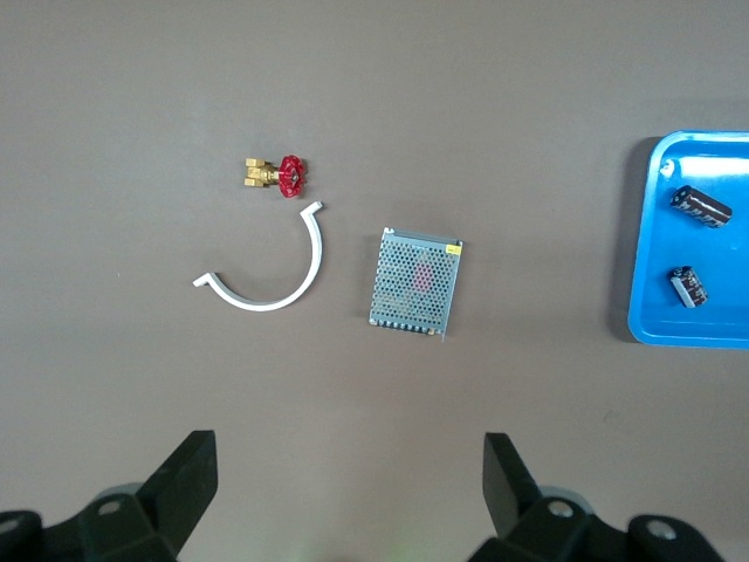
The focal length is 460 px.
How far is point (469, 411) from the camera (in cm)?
63.4
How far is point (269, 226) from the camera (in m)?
0.60
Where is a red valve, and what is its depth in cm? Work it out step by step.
Pixel: (293, 166)
Endpoints: (291, 155), (291, 197)
Apparent span = 197 - 155 = 42 px
Actual span ~ 5.0 cm
Depth = focal length * actual span / apparent span = 460 * 5.0 / 42 = 54.8 cm
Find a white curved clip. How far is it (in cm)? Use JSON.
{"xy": [212, 280], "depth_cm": 59.5}
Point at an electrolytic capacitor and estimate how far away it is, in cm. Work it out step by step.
Pixel: (687, 199)
Endpoints: (675, 193), (727, 221)
Apparent span = sqrt((727 - 675)**2 + (221 - 193)**2) = 59 px
Actual span ~ 6.8 cm
Depth = focal length * actual span / apparent span = 460 * 6.8 / 59 = 53.0 cm
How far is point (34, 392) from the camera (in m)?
0.66
